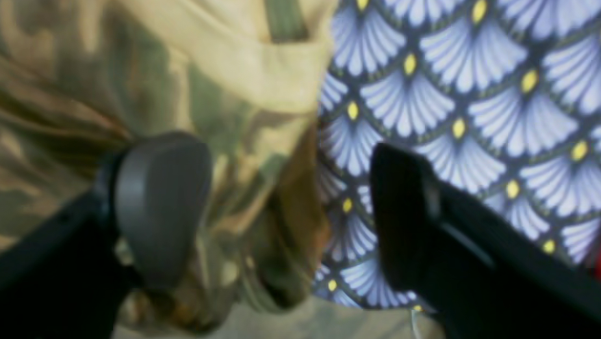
camera depth of the spot at (x=553, y=25) = 5.0 inches
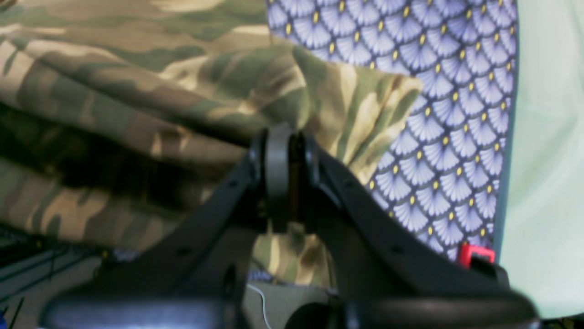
camera depth of the spot at (x=460, y=248) = 8.8 inches
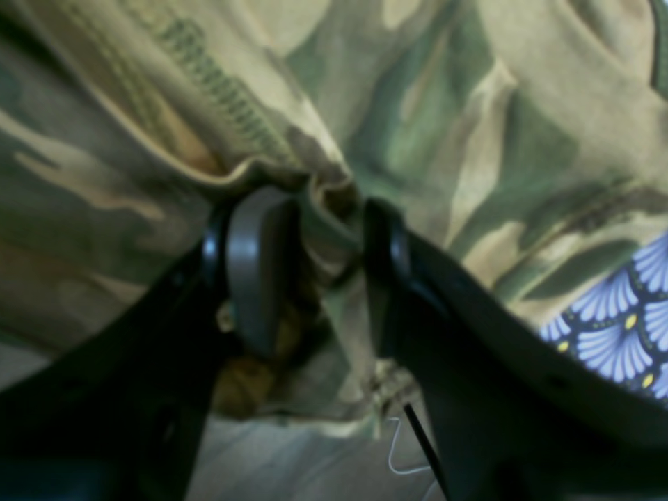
camera depth of the spot at (x=646, y=335) = 6.3 inches
